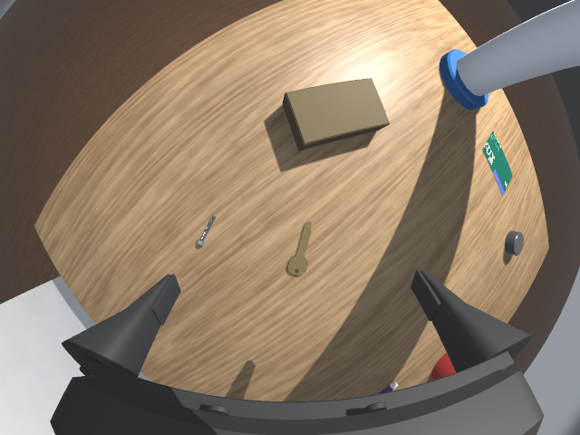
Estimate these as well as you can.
[request] Check whether the bolt located at (206,231) lies right of the TCP. Return a boolean.
[reply] false
[request] Check whether the card located at (497,162) lies right of the TCP. Return a boolean.
[reply] true
[request] Check whether the block located at (333,112) lies right of the TCP. Return a boolean.
[reply] true
[request] Check whether the cylinder located at (514,243) lies right of the TCP. Return a boolean.
[reply] true
[request] Check whether the spot at (317,221) lies right of the TCP. Return a boolean.
[reply] true
[request] Check whether the spot at (446,88) lies right of the TCP. Return a boolean.
[reply] true
[request] How far forward of the tool tip is the bolt located at (206,231), along the tool axis? Measure in inches.
[reply] 3.9
